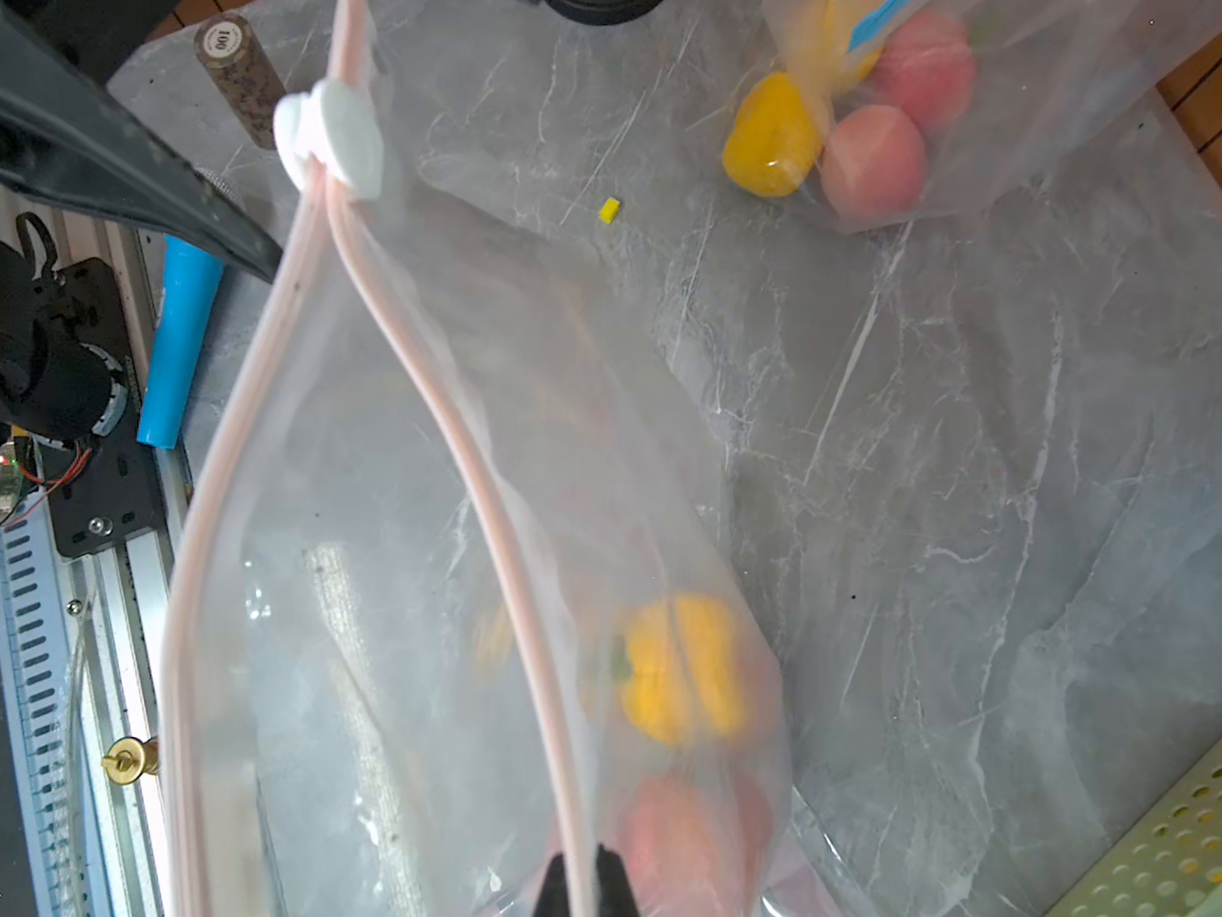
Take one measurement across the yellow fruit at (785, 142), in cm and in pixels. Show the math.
Physical span ~ 5.6 cm
Endpoints: (735, 117), (816, 157)
Span in pixels = sqrt((816 - 735)**2 + (157 - 117)**2) = 90 px
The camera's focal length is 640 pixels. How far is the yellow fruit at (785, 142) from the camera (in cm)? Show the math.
Depth = focal length * physical span / span in pixels = 640 * 5.6 / 90 = 39.8 cm
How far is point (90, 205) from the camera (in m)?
0.13
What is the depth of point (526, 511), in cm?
9.3
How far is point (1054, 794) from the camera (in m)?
0.36
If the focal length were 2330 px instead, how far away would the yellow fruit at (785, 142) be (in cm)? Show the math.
Depth = focal length * physical span / span in pixels = 2330 * 5.6 / 90 = 145.0 cm
